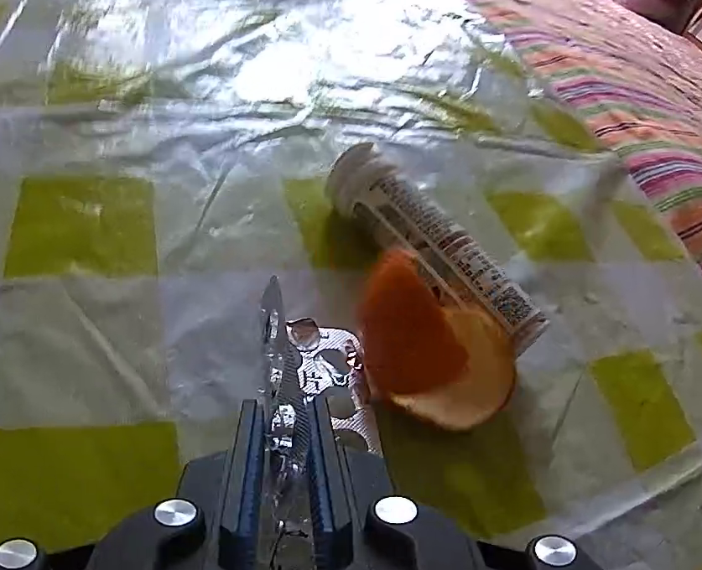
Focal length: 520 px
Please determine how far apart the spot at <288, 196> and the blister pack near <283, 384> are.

roughly 0.112 m

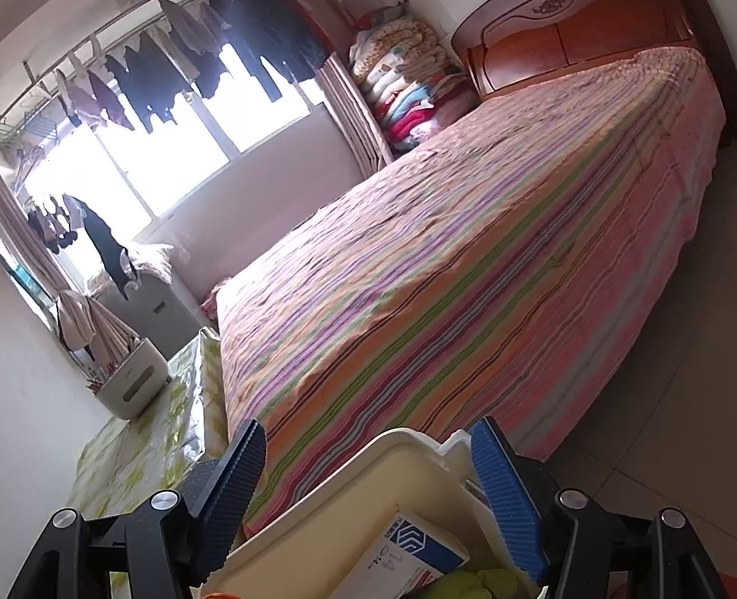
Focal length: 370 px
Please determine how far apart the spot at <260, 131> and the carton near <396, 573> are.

roughly 3.044 m

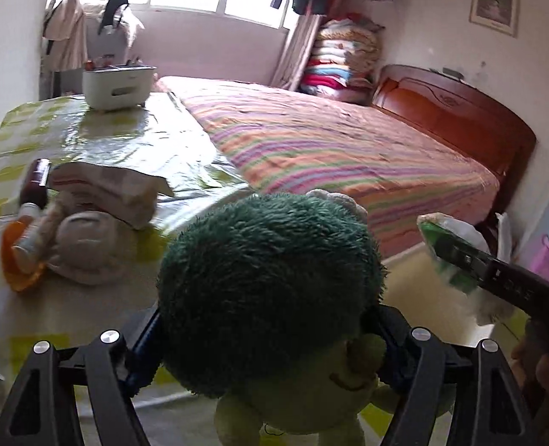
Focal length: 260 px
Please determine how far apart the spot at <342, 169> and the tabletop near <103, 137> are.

roughly 0.484 m

